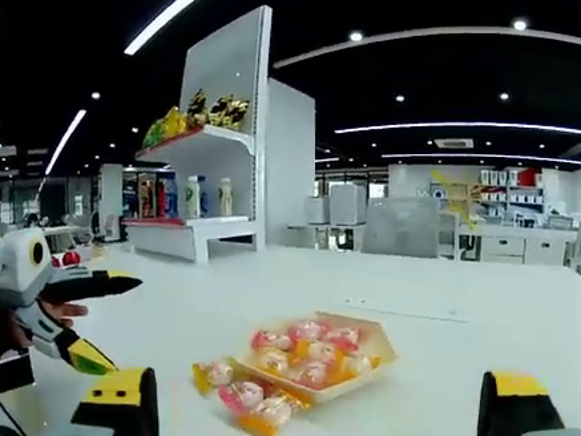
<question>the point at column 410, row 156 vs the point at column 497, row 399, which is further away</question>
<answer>I'd go with the point at column 410, row 156.</answer>
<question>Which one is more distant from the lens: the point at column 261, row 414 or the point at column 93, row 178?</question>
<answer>Looks like the point at column 93, row 178.</answer>
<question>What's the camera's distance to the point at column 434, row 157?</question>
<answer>Close to 18 ft.</answer>
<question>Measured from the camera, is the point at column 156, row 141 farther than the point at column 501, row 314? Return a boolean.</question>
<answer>true</answer>
